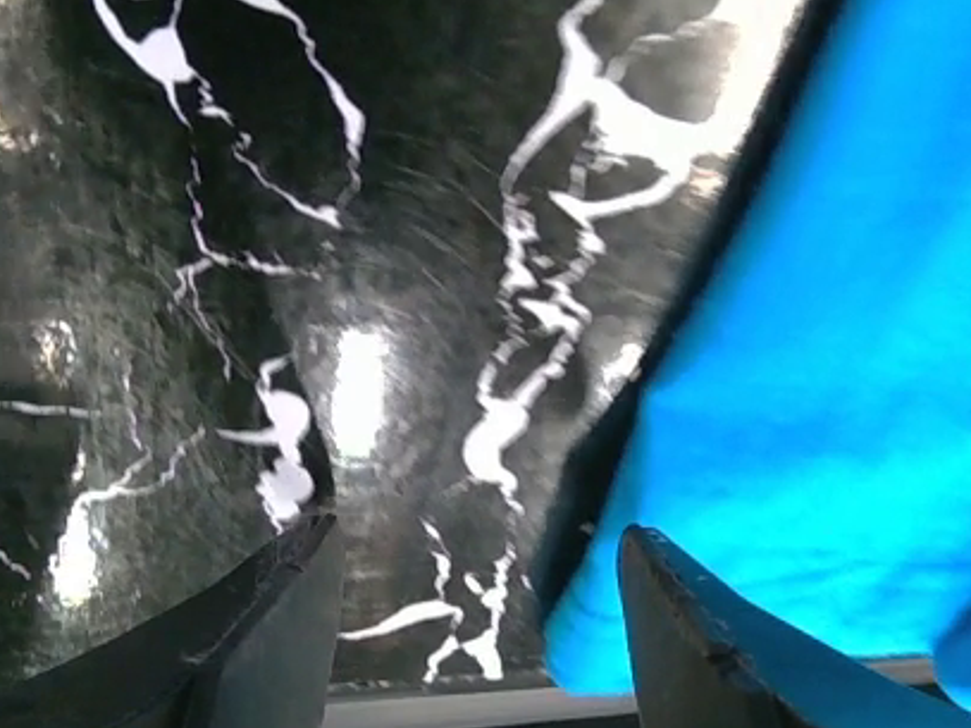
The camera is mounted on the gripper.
**State the distance between the gripper fingertips and the blue cloth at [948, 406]. Give it in metres. Digits only.**
0.082

